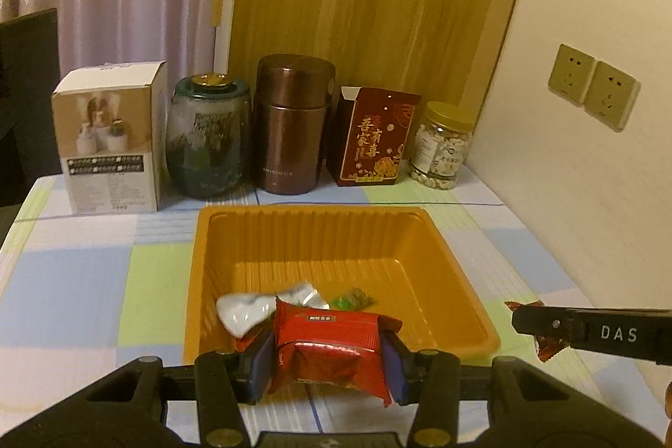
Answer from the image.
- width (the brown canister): 10.3 cm
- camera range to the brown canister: 43.0 cm
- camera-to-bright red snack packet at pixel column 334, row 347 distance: 13.9 cm
